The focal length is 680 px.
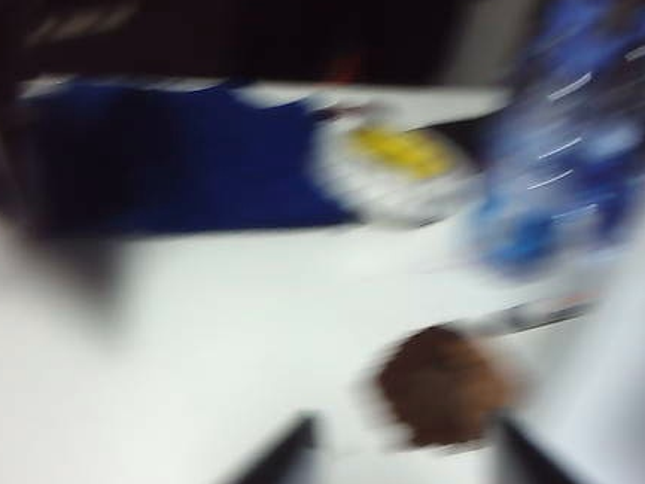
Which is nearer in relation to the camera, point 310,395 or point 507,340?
point 310,395

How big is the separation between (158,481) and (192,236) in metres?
0.17

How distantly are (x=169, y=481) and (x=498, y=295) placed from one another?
0.787 feet

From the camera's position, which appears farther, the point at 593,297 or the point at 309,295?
the point at 309,295

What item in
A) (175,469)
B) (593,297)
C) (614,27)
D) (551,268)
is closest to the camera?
(593,297)

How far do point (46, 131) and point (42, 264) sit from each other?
0.467ft

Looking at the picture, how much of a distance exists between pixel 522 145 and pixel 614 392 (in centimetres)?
19.0

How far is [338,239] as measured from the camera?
0.47 m

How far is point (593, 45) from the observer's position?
39.8 centimetres

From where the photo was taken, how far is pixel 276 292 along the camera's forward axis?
1.361 ft

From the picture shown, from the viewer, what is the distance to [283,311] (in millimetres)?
404

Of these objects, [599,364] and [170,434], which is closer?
[599,364]

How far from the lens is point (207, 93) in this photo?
21.64 inches

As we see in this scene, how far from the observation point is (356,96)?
60.9cm

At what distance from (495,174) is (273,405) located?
0.676 ft

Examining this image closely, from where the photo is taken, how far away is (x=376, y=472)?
0.08m

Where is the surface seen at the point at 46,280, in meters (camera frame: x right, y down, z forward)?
(-0.153, 0.022, 0.398)

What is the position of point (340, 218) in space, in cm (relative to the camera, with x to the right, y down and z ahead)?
(1.3, -1.7, 48.2)

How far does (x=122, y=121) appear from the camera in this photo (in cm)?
51.8

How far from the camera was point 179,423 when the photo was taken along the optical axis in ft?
1.10

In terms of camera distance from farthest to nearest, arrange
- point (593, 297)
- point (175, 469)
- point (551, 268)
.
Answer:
point (551, 268)
point (175, 469)
point (593, 297)

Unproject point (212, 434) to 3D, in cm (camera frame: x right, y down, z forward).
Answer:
(-5.3, 9.3, 33.4)

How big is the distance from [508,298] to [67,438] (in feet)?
0.90
